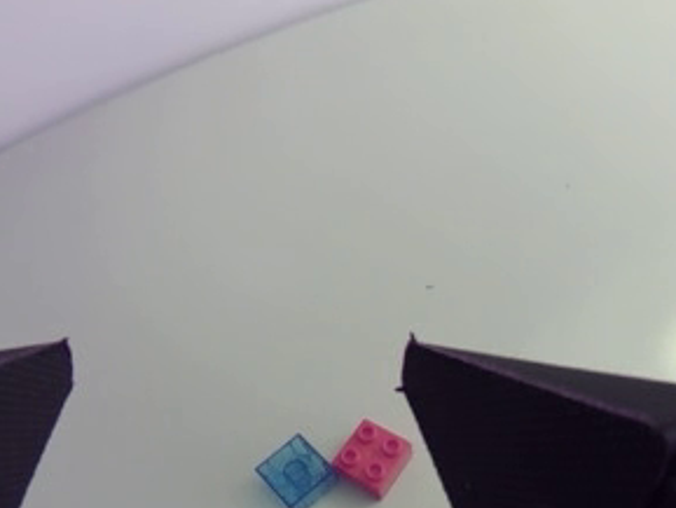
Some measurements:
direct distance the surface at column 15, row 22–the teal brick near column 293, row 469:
616mm
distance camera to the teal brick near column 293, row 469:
269mm
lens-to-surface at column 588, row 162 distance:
406mm
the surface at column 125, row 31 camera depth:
608mm
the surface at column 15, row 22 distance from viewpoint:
533mm
